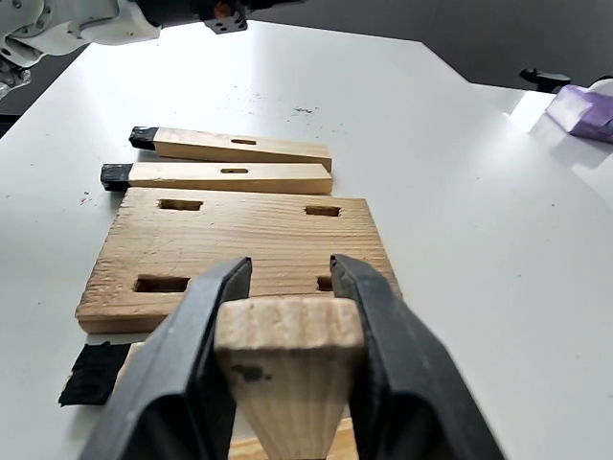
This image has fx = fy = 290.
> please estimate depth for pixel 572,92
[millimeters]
about 549 millimeters
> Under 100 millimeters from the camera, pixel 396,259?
no
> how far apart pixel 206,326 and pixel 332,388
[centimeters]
about 3.2 centimeters
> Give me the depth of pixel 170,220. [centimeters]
about 25.3 centimeters
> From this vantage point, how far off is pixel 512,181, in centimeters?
about 40.7 centimeters
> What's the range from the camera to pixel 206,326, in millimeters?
about 63 millimeters
